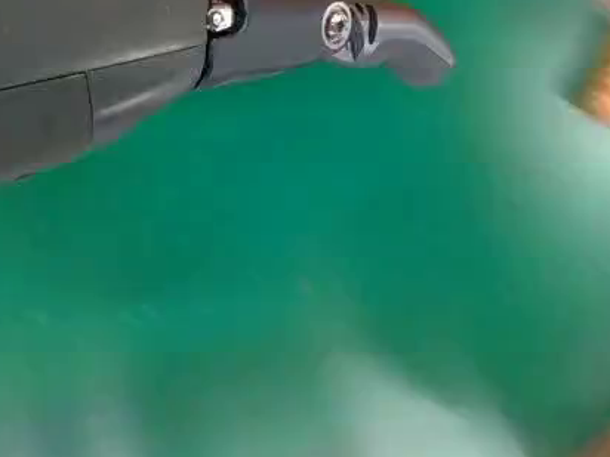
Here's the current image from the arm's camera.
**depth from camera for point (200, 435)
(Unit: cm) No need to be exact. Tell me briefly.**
Depth: 37 centimeters.

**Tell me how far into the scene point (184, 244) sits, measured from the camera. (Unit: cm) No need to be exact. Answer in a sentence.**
It's about 27 centimeters away.

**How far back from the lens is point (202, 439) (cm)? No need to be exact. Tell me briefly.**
About 38 centimeters from the camera.

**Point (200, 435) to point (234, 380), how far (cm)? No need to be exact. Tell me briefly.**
~5 centimeters

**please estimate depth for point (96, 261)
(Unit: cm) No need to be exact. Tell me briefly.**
Roughly 25 centimeters.

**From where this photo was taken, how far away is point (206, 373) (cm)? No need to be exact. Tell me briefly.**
Somewhere near 33 centimeters.

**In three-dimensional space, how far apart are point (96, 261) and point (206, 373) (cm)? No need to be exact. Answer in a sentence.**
The distance is about 11 centimeters.

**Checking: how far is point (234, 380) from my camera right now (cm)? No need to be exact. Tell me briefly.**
Around 35 centimeters.

